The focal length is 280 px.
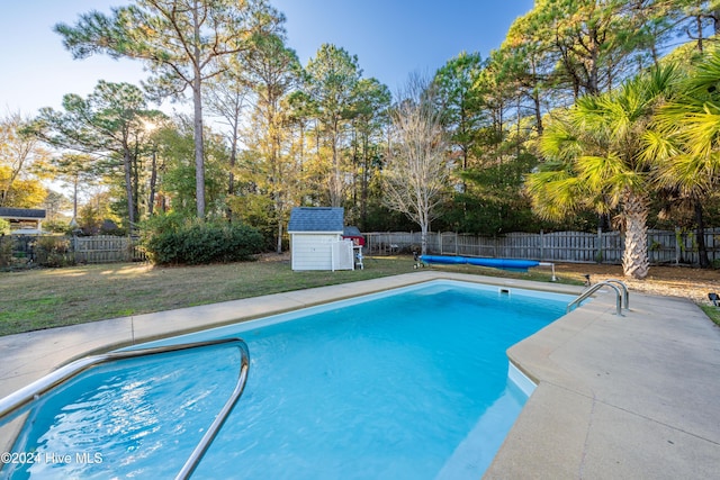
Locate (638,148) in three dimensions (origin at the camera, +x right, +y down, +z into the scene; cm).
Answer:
(702, -230, 700)

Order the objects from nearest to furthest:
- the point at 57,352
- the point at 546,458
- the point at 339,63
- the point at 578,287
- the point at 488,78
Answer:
the point at 546,458 → the point at 57,352 → the point at 578,287 → the point at 488,78 → the point at 339,63

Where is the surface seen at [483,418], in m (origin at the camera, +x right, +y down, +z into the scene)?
(1.29, 1.87, 2.91)

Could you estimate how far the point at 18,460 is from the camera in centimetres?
201

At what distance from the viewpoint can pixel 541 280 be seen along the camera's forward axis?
8.34 metres

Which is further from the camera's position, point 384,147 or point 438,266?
point 384,147

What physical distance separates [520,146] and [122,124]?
87.7ft

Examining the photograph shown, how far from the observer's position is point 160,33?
12555mm

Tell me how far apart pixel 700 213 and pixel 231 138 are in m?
22.2

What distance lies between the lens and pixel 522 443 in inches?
73.5

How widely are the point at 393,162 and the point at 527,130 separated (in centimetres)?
839

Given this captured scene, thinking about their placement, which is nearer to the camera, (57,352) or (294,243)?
(57,352)

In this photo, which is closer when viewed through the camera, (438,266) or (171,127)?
(438,266)

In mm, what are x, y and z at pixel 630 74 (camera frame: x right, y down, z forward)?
(11603, -7092, 11914)

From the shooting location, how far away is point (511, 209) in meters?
14.0

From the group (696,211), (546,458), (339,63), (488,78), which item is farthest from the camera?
(339,63)

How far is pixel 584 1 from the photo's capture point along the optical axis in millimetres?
10141

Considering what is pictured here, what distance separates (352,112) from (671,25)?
14.4m

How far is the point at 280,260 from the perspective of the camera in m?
14.1

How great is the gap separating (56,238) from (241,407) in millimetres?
14367

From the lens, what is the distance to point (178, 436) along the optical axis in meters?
2.64

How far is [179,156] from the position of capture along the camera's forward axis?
59.3 feet

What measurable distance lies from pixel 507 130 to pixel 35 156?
3401 centimetres
